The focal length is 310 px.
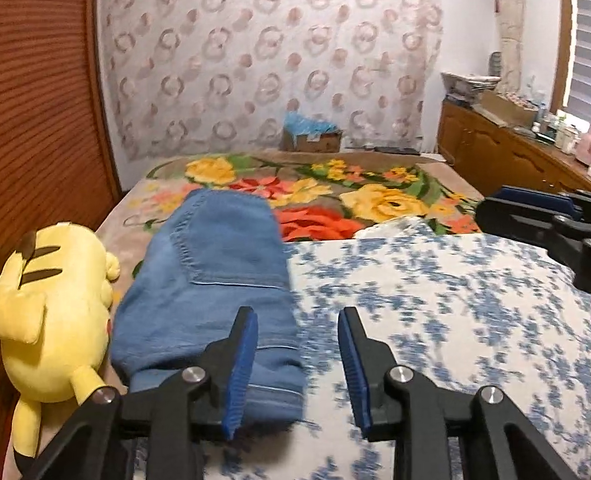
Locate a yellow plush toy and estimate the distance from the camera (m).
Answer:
[49,304], 0.388 m

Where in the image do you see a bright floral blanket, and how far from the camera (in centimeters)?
(377, 204), 107.0 centimeters

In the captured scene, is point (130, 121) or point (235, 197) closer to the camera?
point (235, 197)

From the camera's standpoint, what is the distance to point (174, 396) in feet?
0.219

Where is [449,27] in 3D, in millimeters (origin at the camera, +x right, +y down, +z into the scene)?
(1103, -1528, 1606)

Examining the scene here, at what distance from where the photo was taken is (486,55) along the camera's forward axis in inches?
67.98

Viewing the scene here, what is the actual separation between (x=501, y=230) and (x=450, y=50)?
2345 millimetres

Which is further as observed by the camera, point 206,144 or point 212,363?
point 206,144

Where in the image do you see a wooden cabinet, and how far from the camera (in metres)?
(501, 151), 1.456 metres

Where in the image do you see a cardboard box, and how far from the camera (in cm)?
(312, 137), 180.5 cm

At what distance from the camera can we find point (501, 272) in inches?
14.95

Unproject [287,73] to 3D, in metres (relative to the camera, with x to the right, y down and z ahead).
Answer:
(-0.057, -1.067, 1.761)

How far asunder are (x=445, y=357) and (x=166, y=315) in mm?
278

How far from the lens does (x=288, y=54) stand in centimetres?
168.8

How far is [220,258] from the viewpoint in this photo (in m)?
0.311

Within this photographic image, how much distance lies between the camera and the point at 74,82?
2.327 feet

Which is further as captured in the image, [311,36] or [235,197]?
[311,36]

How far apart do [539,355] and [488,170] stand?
67.80 inches

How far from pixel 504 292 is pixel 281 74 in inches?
72.87

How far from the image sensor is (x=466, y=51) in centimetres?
171.9

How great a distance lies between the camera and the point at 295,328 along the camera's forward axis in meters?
0.264
